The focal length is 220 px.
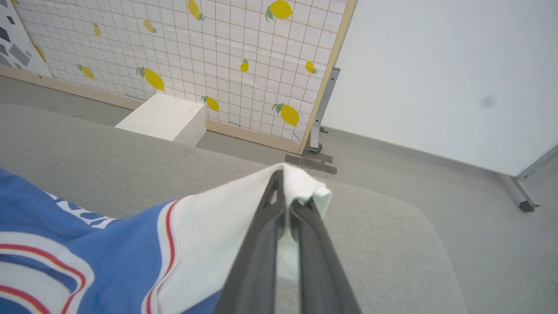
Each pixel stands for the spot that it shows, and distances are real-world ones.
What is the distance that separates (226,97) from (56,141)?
584 millimetres

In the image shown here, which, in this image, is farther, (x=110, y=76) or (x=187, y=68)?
(x=110, y=76)

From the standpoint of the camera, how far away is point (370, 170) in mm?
1066

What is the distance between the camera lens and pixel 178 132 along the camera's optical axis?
2.618 ft

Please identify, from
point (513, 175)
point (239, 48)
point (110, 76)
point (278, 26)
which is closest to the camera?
point (278, 26)

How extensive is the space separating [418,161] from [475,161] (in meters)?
0.276

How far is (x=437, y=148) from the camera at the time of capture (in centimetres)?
110.1

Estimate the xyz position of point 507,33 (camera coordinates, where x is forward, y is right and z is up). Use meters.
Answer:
(0.726, 0.812, 0.439)

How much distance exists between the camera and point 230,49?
2.504 ft

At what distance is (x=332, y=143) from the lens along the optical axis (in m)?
1.155

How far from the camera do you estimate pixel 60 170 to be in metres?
0.354

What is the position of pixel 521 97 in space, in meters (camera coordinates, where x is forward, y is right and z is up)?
(0.858, 1.011, 0.247)

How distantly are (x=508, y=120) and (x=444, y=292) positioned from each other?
1.035 m

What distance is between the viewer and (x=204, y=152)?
462 mm

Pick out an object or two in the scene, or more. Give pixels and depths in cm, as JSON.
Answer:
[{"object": "white wall panel", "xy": [436, 66], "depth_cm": 84.7}]

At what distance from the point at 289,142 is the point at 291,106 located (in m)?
0.189

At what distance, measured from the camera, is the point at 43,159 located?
36.3 centimetres

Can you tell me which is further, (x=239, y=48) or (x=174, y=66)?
(x=174, y=66)
